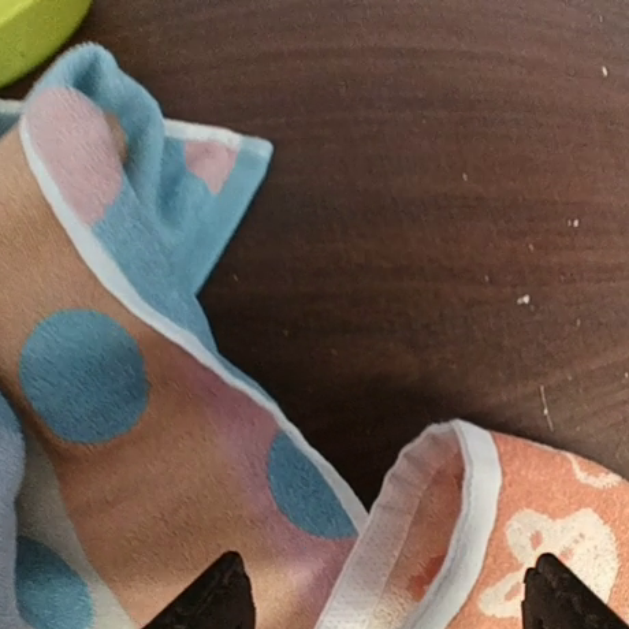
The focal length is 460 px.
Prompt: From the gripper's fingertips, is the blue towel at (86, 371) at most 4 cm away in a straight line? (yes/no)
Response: no

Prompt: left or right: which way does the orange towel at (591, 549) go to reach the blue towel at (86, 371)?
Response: left

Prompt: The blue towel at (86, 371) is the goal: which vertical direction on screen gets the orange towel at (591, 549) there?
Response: up

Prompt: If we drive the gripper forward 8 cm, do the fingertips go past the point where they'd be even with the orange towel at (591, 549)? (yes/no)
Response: yes

